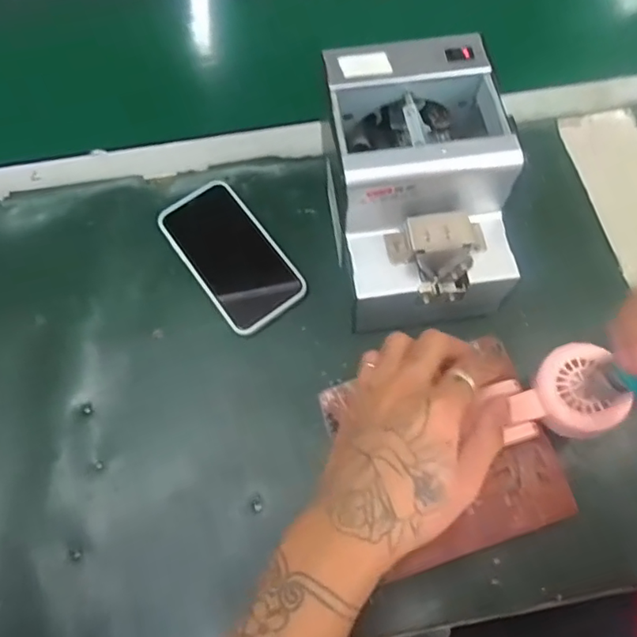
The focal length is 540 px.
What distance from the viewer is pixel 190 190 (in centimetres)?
51.2

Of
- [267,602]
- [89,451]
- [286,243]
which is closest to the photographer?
[267,602]

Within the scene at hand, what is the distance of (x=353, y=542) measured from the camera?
32.1 cm

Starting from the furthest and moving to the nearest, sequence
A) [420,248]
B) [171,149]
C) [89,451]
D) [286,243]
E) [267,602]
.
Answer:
1. [171,149]
2. [286,243]
3. [89,451]
4. [420,248]
5. [267,602]

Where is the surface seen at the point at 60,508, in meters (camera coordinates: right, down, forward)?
(-0.192, 0.138, 0.430)

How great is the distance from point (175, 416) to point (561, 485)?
28.9cm

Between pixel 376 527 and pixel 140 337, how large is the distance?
258 millimetres

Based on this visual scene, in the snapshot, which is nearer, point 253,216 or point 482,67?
point 482,67

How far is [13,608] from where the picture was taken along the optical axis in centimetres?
40.9

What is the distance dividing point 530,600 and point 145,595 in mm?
267

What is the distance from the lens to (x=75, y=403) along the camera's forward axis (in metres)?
0.46

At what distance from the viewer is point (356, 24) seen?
35.05 inches

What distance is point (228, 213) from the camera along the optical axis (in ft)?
1.64

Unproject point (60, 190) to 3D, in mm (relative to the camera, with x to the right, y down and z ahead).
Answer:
(-252, -128, 527)

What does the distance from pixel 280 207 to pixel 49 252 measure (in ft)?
0.70

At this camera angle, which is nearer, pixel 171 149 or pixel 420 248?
pixel 420 248

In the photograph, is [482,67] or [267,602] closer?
[267,602]

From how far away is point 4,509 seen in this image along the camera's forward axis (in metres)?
0.44

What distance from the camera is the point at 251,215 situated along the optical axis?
0.50m

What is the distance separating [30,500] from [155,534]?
99 mm

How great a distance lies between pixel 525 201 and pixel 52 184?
18.35 inches

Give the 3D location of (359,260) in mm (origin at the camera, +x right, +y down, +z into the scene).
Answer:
(31, -45, 403)

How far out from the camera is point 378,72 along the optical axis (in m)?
0.38
